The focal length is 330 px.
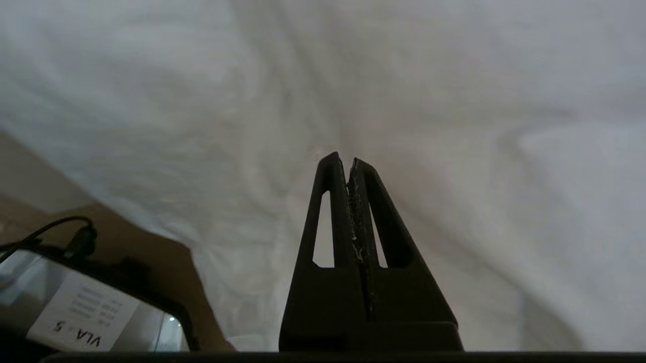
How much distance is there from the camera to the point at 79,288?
541mm

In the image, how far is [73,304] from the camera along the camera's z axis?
0.536 metres

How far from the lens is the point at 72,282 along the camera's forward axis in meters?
0.540

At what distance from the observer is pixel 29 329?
20.41 inches

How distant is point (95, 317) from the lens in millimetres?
541

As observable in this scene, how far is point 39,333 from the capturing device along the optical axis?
20.50 inches
